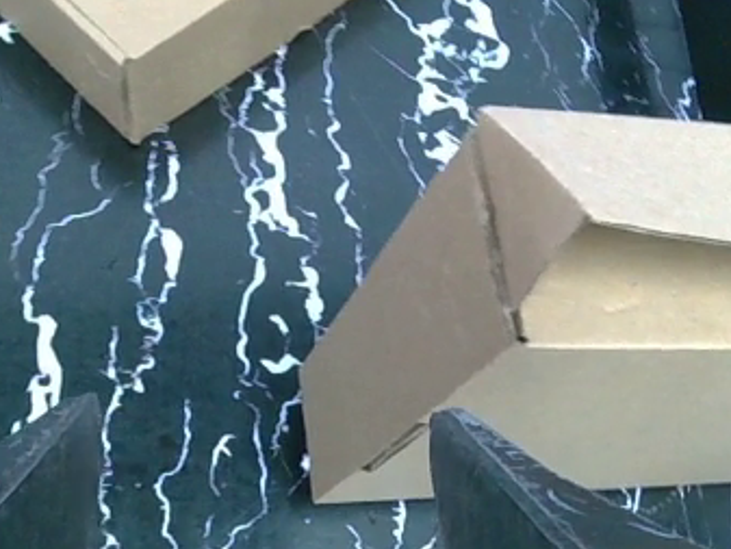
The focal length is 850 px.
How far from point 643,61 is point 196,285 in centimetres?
30.6

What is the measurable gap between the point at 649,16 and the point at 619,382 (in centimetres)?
37.8

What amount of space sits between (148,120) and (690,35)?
313 millimetres

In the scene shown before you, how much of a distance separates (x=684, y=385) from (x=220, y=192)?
0.26m

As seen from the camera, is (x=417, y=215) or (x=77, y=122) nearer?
(x=417, y=215)

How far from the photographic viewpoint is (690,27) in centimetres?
51.0

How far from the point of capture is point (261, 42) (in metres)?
0.45

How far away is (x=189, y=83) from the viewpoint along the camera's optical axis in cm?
42.7

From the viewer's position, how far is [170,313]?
0.40 m

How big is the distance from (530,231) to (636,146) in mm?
42

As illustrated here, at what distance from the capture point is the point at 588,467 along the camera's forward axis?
33.7cm

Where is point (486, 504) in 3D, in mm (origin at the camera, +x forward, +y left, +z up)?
(111, -16, -30)

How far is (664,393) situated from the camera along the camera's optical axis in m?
0.25

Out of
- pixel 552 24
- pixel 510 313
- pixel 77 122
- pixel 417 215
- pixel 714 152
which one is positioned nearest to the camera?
pixel 510 313

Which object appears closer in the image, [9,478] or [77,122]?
[9,478]

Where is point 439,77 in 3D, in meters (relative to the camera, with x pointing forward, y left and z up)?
(0.490, -0.041, 0.111)

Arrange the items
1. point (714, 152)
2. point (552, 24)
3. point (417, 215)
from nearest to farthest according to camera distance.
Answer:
point (714, 152) → point (417, 215) → point (552, 24)

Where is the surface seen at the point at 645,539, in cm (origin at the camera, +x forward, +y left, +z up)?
(8.9, -2.9, -2.7)

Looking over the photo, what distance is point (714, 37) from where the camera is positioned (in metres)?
0.48

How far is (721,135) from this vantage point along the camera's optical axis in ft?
0.77

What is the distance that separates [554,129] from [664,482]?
0.25 m

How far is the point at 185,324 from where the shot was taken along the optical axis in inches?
15.53

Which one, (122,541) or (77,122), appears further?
(77,122)
